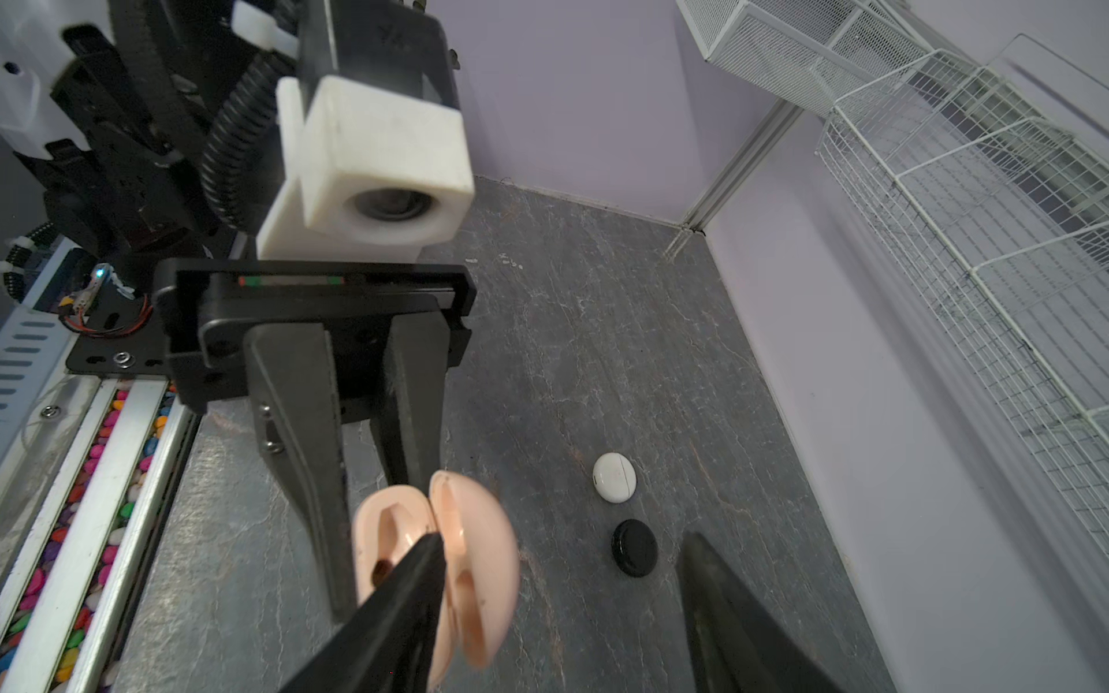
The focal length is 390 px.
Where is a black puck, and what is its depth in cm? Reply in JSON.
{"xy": [633, 537], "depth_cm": 39.5}
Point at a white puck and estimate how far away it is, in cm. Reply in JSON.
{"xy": [614, 472], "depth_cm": 42.3}
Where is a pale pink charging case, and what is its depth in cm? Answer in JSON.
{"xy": [398, 515], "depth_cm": 11.0}
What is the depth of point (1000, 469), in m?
0.41
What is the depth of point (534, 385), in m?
0.46
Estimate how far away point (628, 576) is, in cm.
38.4
